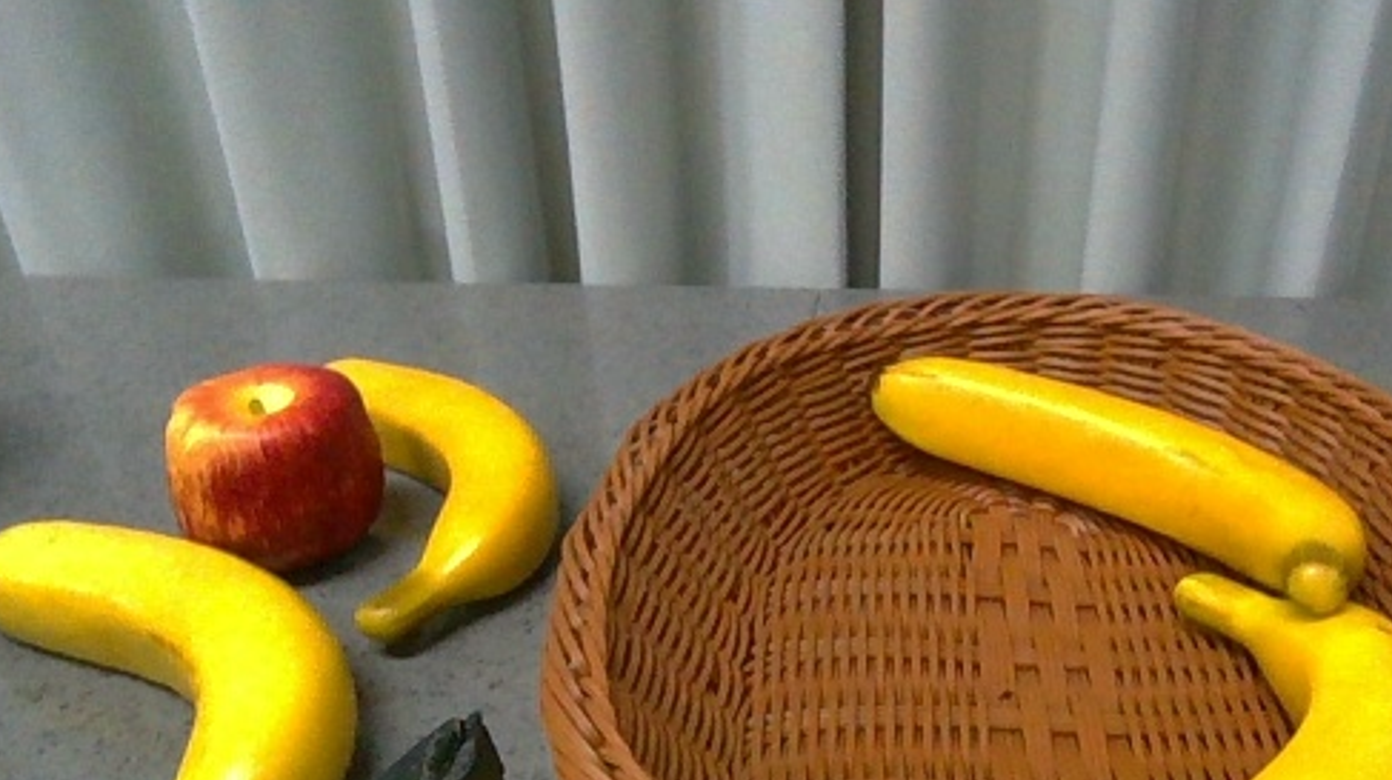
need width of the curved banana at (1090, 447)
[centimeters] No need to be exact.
Something like 4 centimeters.
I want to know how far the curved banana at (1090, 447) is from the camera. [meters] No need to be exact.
0.38 meters.
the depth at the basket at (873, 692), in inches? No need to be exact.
It's about 13 inches away.
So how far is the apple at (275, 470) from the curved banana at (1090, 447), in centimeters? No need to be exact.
The distance is about 27 centimeters.
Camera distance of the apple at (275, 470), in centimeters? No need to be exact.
37 centimeters from the camera.
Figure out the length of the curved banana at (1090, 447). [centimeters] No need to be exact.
Somewhere around 17 centimeters.
